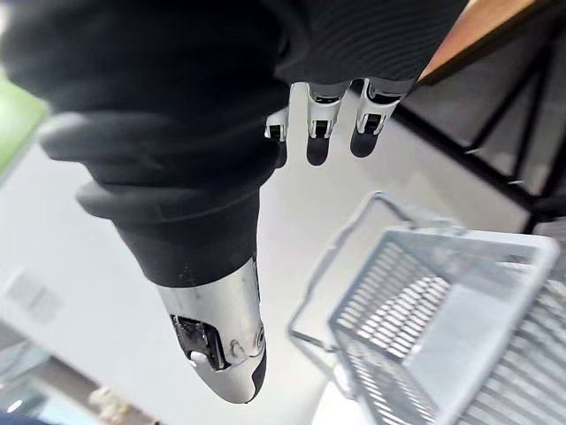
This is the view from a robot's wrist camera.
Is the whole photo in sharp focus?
No, the robot fingers are fairly sharp but the background is blurry.
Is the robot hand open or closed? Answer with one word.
Open
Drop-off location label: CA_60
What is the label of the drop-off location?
CA_60
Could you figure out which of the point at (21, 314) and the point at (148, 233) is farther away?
the point at (21, 314)
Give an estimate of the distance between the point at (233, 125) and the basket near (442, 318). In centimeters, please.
61.3 centimetres
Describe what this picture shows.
A black and silver robotic hand is seen close up, with a light grey plastic basket with a handle near a pale surface behind it.
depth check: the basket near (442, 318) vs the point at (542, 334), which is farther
the basket near (442, 318)
